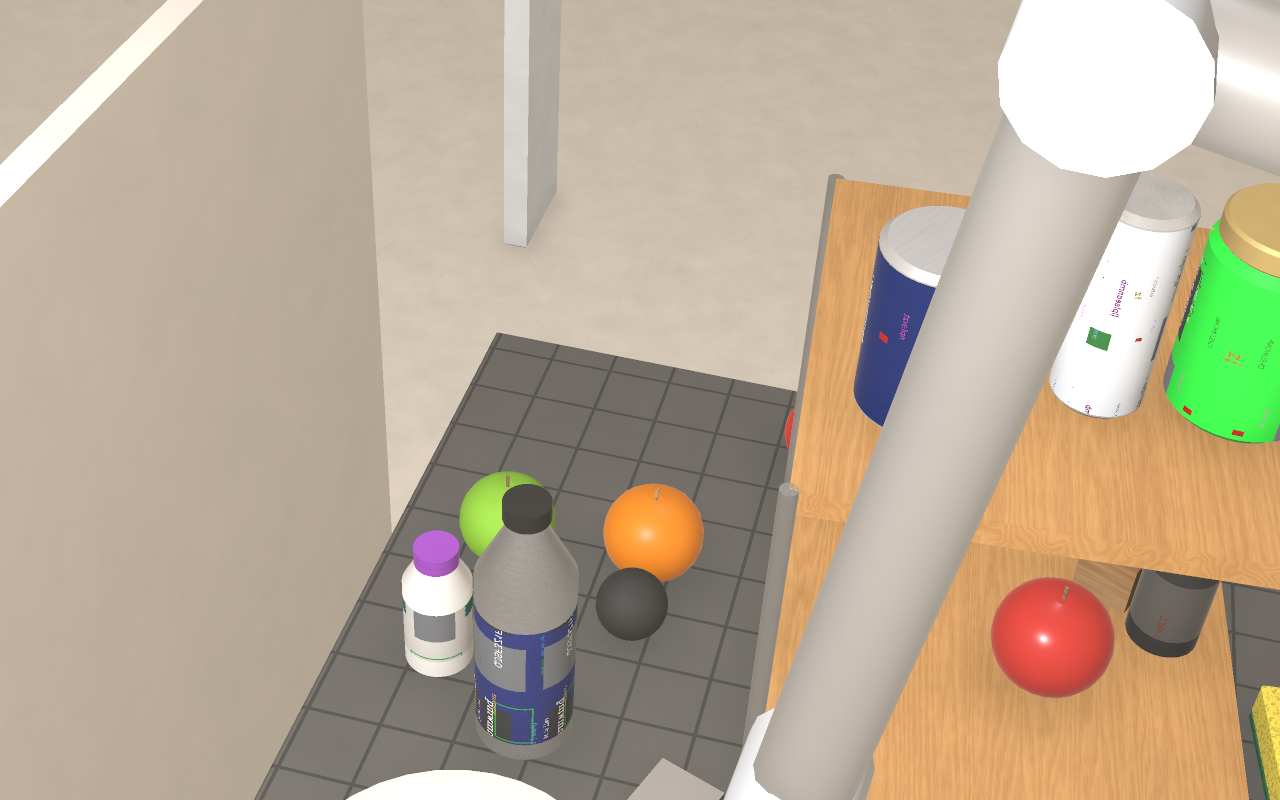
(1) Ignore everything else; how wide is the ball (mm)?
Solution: Approx. 49 millimetres.
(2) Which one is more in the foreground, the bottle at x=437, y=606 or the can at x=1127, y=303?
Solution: The can.
